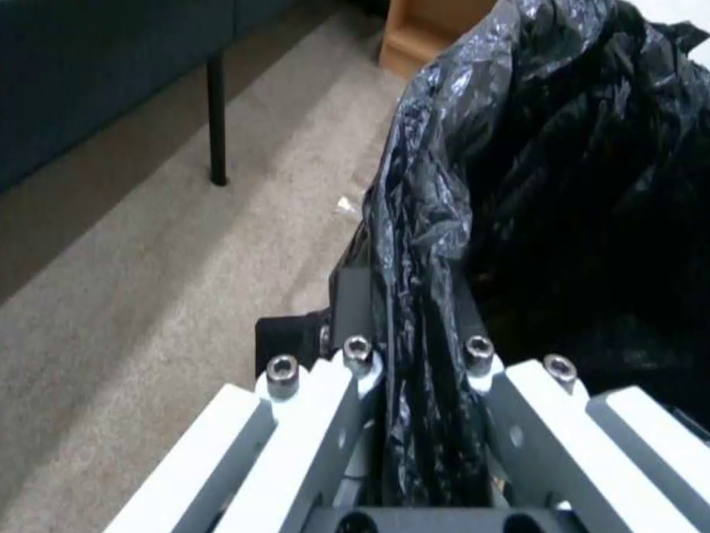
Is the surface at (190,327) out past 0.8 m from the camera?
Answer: no
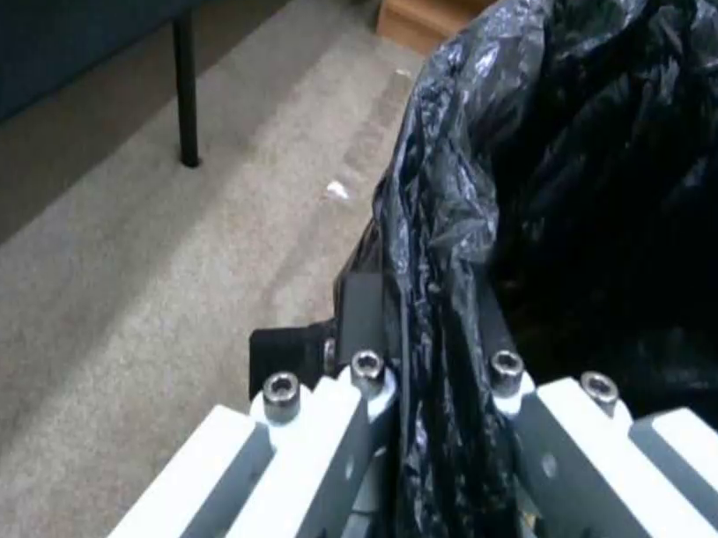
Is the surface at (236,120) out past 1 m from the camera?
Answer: no
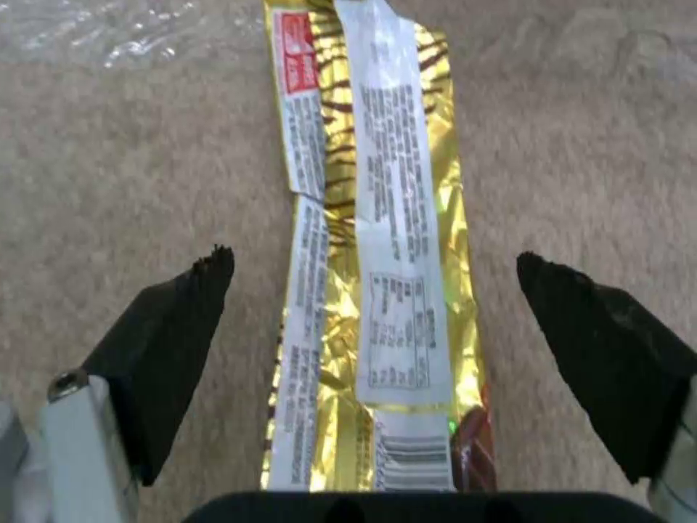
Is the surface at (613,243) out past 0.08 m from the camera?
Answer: yes
